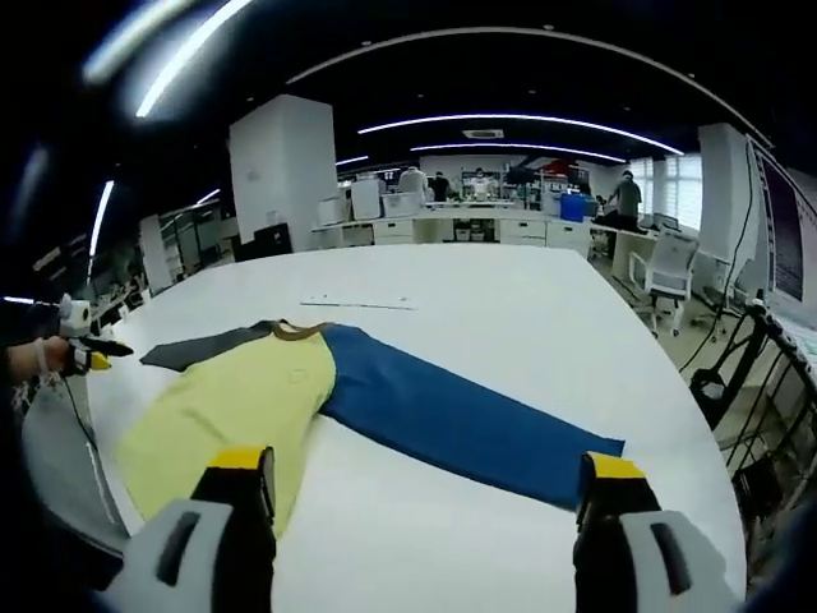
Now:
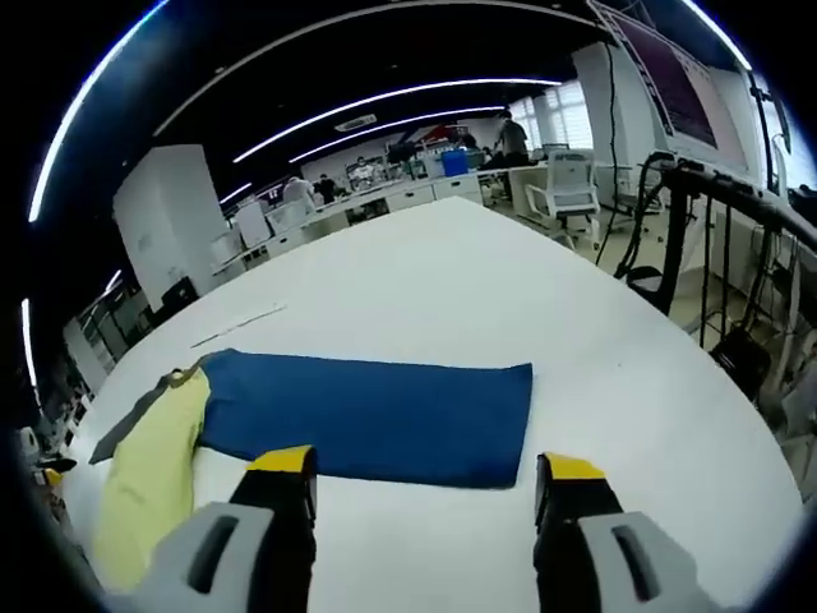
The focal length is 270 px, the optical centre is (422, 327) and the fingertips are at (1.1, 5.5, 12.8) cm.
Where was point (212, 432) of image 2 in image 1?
[340, 406]
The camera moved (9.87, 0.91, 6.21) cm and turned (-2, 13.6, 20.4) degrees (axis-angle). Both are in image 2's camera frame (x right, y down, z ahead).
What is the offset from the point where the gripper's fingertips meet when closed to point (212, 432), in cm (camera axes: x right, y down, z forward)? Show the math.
Match in image 1: (340, 406)
Lens distortion: too large to triangulate
Depth ≈ 20.2 cm
Right of the camera ≈ -22.0 cm
Down from the camera ≈ 11.0 cm
Offset = (right, down, depth) - fingertips = (-22.0, 11.0, 20.2) - (1.1, 5.5, 12.8) = (-23.1, 5.5, 7.4) cm
Between the fingers? no
